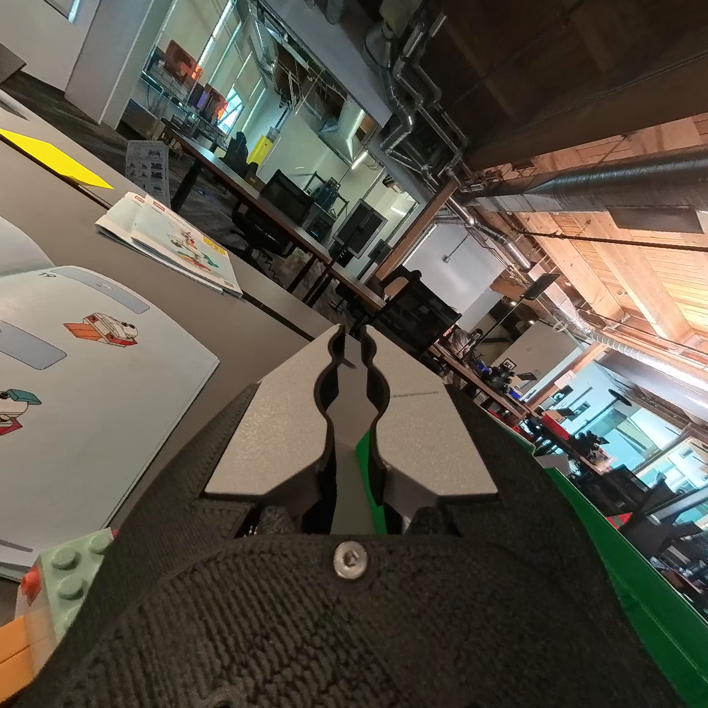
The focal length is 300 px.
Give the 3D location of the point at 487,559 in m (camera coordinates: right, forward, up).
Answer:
(0.023, 0.050, -0.035)

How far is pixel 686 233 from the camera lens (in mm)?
3104

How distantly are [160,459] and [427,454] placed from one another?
143mm

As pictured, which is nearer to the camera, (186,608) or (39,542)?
(186,608)

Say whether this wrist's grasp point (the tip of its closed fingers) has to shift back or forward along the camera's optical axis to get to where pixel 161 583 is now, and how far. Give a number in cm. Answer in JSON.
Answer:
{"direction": "back", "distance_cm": 10.5}

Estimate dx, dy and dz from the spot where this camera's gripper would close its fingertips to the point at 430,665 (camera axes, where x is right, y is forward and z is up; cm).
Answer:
(1.1, -11.4, -5.5)

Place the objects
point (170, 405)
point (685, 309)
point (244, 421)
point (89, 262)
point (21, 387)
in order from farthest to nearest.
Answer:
point (685, 309) → point (89, 262) → point (170, 405) → point (21, 387) → point (244, 421)

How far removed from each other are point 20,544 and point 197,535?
0.294 feet

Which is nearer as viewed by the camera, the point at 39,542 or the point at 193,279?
the point at 39,542

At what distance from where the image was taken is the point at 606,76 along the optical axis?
2.366 metres

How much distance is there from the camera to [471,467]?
0.229 feet

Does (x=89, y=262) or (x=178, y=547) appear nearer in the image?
(x=178, y=547)

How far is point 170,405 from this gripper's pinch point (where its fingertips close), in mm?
122

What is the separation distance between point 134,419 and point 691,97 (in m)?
3.266

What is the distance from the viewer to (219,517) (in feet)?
0.197

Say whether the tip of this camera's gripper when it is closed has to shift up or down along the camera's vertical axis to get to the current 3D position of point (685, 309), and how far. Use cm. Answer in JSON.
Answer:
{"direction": "up", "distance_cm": 67.9}

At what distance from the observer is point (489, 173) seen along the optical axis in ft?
13.723

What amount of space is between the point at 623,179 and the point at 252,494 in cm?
349.8

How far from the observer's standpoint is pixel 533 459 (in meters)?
0.072

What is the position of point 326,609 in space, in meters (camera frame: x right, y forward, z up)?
(-0.004, 0.045, -0.038)

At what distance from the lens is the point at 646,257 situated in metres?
4.260

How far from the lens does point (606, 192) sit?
255.1cm

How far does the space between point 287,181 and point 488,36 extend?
2544 millimetres

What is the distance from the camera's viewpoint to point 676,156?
2064 mm

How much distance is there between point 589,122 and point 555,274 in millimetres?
1247

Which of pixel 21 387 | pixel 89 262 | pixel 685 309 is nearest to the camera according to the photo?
pixel 21 387

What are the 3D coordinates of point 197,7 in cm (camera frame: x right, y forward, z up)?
(-232.8, 441.7, 515.2)
